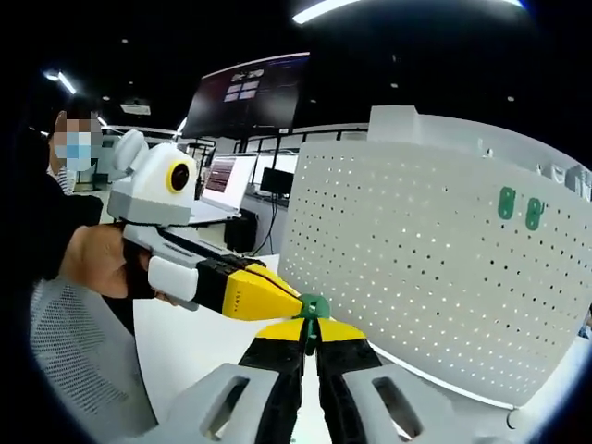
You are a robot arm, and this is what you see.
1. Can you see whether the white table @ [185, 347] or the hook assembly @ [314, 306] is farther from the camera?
white table
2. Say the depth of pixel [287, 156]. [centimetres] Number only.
513.1
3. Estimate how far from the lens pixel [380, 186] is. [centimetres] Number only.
31.2
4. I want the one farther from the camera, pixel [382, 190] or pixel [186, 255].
pixel [382, 190]
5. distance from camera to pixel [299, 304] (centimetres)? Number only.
11.9
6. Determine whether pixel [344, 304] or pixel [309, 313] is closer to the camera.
pixel [309, 313]
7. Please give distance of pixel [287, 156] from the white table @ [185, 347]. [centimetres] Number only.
535.3
